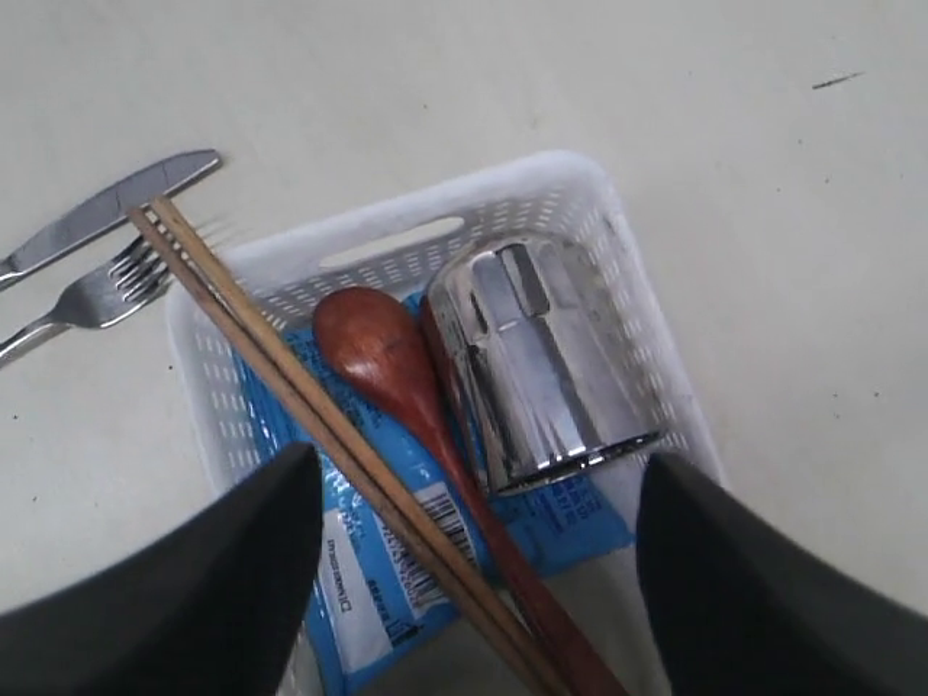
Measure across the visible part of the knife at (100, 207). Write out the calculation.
True span ≈ 1.7 cm
Endpoints: (94, 196), (112, 227)
Apparent span = √((112 - 94)² + (227 - 196)²) = 36 px
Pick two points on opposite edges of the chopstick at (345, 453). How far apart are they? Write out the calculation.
True span ≈ 1.1 cm
Endpoints: (335, 463), (363, 439)
Apparent span = √((363 - 335)² + (463 - 439)²) = 37 px
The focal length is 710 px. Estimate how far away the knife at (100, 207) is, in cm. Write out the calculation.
Depth = focal length · true span / apparent span = 710 · 1.7 / 36 = 33.5 cm
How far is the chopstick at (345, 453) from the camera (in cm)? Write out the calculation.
Depth = focal length · true span / apparent span = 710 · 1.1 / 37 = 21.1 cm
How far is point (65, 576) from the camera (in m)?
0.300
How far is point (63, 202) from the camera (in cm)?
32.1
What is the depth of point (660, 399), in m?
0.227
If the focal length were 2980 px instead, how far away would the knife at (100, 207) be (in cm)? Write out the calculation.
Depth = focal length · true span / apparent span = 2980 · 1.7 / 36 = 140.7 cm
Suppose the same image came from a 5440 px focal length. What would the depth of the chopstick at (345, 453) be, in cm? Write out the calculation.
Depth = focal length · true span / apparent span = 5440 · 1.1 / 37 = 161.7 cm
